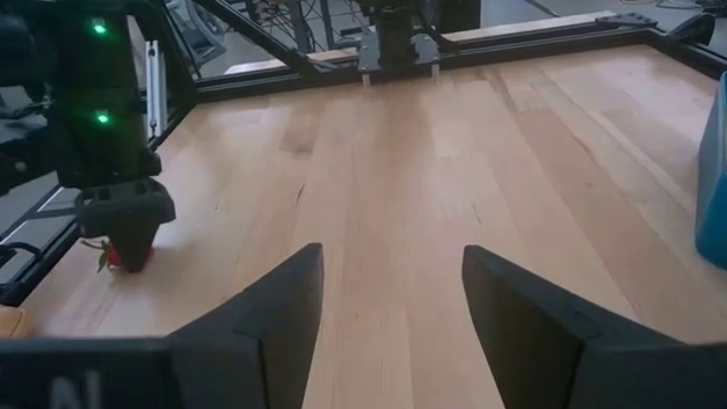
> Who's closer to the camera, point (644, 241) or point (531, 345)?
point (531, 345)
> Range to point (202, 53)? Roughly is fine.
about 2721 mm
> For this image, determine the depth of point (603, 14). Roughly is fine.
about 631 mm
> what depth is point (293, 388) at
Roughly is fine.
about 73 mm
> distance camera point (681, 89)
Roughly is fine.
about 438 mm
